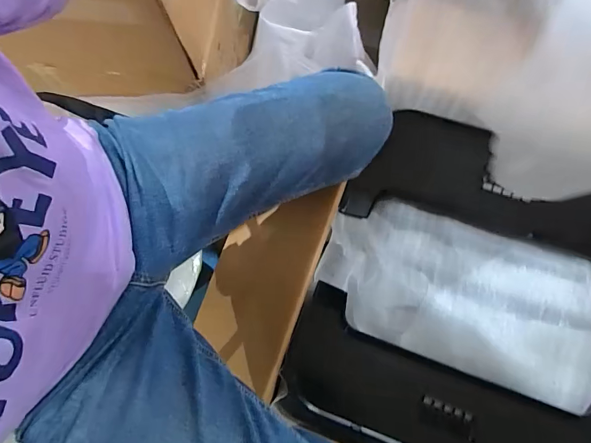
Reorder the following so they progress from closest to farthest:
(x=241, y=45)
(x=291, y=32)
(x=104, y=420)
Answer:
(x=104, y=420), (x=291, y=32), (x=241, y=45)

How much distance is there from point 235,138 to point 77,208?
20.4 cm

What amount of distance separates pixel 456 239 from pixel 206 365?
17.13 inches

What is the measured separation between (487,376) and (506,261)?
18.1 centimetres

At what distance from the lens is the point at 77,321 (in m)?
0.315

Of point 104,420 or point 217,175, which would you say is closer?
point 104,420

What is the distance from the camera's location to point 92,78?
636mm

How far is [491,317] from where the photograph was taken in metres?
0.580

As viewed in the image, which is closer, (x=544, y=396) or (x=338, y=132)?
(x=338, y=132)

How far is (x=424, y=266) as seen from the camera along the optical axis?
0.591 metres

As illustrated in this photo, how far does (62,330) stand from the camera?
0.295 meters

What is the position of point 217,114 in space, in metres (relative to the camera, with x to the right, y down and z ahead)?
(-0.094, -0.129, 0.451)

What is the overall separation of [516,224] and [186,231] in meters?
0.508

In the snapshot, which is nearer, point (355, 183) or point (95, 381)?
point (95, 381)

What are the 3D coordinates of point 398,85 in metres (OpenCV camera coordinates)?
(0.149, -0.197, 0.545)

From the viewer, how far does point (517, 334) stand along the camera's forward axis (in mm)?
574

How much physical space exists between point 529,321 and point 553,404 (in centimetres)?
11.6

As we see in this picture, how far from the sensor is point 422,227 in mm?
623

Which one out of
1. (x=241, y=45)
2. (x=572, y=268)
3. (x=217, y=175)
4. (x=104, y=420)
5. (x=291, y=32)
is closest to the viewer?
(x=104, y=420)

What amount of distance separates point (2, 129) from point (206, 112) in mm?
264

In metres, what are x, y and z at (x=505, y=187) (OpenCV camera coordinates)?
(0.330, -0.055, 0.592)

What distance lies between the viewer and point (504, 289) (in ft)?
1.948

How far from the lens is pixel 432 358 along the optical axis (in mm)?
560
